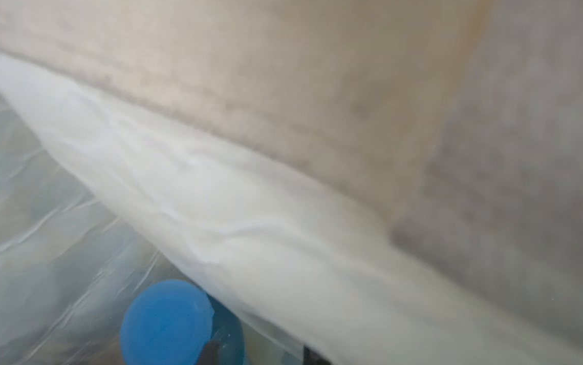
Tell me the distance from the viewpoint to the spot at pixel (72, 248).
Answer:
4.0in.
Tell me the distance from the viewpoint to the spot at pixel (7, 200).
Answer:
2.9in.
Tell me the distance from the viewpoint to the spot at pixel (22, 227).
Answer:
3.2in.
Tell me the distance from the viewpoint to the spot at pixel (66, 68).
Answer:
1.8in.
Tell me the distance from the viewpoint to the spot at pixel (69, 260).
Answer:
4.0in.
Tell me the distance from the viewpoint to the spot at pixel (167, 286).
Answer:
5.0in.
